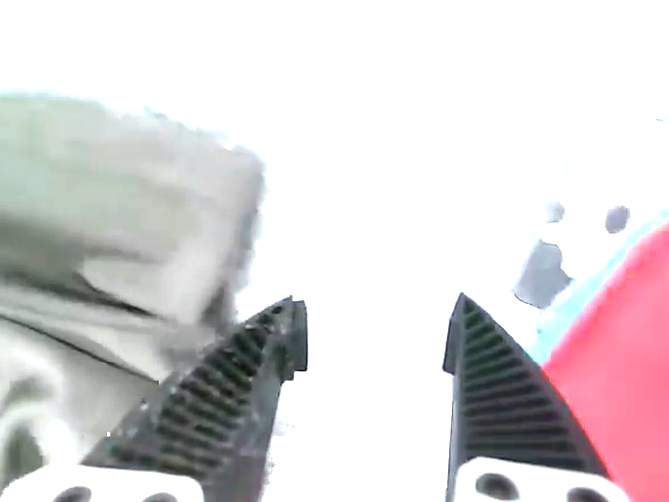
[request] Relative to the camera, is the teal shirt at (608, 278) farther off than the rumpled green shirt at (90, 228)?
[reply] No.
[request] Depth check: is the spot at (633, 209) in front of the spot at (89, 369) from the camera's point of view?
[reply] Yes.
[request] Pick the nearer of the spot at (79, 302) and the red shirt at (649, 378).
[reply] The red shirt at (649, 378).
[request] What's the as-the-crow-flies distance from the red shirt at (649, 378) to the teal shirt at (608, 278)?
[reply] 1.1 inches
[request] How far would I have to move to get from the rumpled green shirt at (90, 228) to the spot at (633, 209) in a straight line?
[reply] It's about 6.9 inches.
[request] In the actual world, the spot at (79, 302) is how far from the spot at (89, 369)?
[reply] About 1.0 inches.
